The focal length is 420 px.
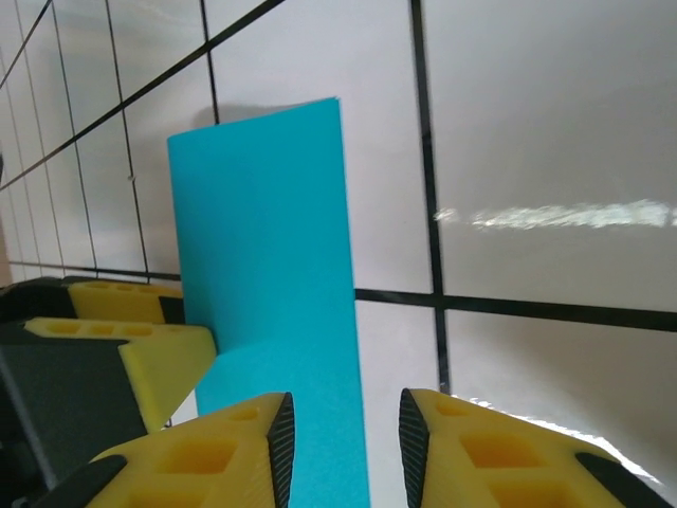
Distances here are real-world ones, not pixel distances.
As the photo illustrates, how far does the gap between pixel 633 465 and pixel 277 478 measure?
0.07 meters

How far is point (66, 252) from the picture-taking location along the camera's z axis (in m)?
0.38

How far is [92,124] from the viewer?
281 millimetres

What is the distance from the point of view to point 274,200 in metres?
0.15

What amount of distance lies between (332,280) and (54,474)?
109mm

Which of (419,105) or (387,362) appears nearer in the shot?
(419,105)

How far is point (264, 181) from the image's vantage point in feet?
0.50

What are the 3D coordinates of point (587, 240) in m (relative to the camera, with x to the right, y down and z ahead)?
(0.053, -0.004, 0.087)

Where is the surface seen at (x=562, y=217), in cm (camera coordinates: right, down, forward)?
(4.9, -0.9, 9.0)

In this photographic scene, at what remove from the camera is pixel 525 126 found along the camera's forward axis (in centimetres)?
9.2

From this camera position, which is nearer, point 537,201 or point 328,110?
point 537,201

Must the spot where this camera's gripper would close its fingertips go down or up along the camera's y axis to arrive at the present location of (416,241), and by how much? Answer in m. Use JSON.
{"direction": "up", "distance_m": 0.039}

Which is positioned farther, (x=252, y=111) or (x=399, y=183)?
(x=252, y=111)

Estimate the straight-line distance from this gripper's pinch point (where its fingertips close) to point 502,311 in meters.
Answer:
0.04

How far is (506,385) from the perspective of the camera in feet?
0.34

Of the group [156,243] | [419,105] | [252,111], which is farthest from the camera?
[156,243]

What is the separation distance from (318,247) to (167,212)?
11.7 cm

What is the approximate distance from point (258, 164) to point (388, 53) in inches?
2.46

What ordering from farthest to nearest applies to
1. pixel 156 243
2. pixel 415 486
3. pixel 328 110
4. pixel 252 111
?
1. pixel 156 243
2. pixel 252 111
3. pixel 328 110
4. pixel 415 486

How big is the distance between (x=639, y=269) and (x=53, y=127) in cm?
41.1

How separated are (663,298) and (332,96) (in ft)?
0.33

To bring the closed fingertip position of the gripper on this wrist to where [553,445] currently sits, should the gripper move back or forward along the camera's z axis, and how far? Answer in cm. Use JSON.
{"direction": "back", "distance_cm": 2.9}

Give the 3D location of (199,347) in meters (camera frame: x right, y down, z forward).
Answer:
(-0.055, 0.035, 0.166)

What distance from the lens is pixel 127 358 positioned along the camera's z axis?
0.14 meters

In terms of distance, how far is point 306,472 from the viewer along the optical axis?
166mm

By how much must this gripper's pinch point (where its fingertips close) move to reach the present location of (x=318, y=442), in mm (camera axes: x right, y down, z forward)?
(-9, 36, 65)

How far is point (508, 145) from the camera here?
0.10 meters
